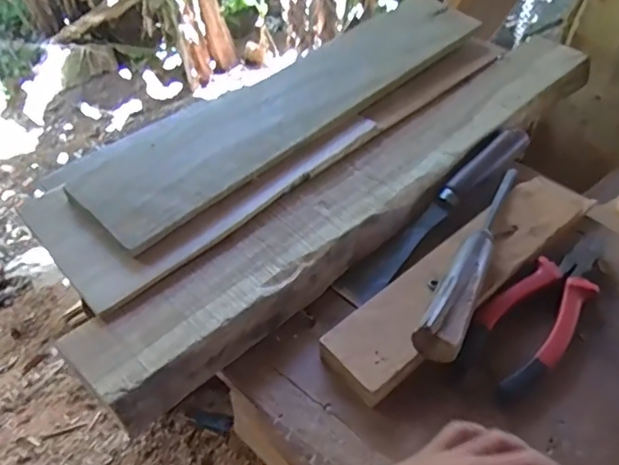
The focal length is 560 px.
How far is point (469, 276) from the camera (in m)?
0.44
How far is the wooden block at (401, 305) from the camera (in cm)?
46.4
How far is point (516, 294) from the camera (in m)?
0.44
